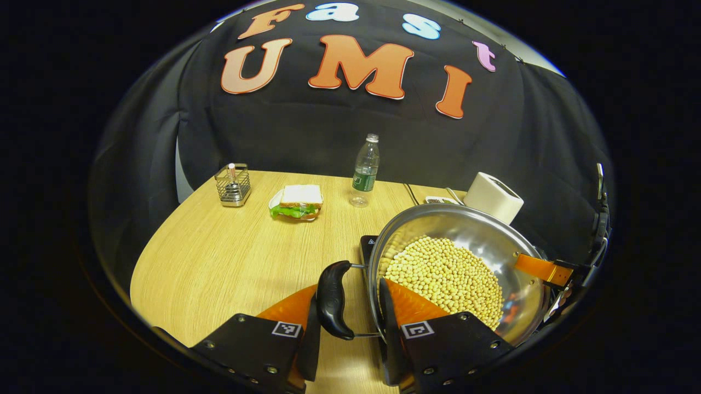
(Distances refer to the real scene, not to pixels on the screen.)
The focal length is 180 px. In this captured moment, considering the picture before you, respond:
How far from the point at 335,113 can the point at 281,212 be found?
454 millimetres

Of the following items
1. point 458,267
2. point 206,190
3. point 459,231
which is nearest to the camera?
point 458,267

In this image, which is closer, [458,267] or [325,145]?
[458,267]

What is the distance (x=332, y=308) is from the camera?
0.097m

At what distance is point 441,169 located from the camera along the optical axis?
71.2cm

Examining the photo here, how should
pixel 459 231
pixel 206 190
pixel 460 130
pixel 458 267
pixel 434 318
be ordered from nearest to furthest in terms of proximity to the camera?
1. pixel 434 318
2. pixel 458 267
3. pixel 459 231
4. pixel 206 190
5. pixel 460 130

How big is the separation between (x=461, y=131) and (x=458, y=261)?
0.636m

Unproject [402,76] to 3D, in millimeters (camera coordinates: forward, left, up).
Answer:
(469, -187, 510)

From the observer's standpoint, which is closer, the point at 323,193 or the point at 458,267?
the point at 458,267

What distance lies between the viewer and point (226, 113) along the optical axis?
0.521 metres

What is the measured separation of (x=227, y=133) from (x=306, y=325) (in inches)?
33.27

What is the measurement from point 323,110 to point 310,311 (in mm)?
671

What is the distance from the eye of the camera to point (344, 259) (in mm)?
322

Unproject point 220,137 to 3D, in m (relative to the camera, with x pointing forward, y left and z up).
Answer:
(0.585, 0.594, 0.324)

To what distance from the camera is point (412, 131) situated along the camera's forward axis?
2.001 feet

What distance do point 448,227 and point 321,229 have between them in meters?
0.270

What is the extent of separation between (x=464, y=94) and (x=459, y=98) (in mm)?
36

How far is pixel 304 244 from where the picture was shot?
34.2 centimetres

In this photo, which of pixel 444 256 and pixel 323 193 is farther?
pixel 323 193

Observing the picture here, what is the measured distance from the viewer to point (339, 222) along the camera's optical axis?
426mm

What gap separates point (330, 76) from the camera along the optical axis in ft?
1.601

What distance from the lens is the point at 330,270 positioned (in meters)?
0.137

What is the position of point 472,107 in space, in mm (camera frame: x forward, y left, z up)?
(485, -495, 426)
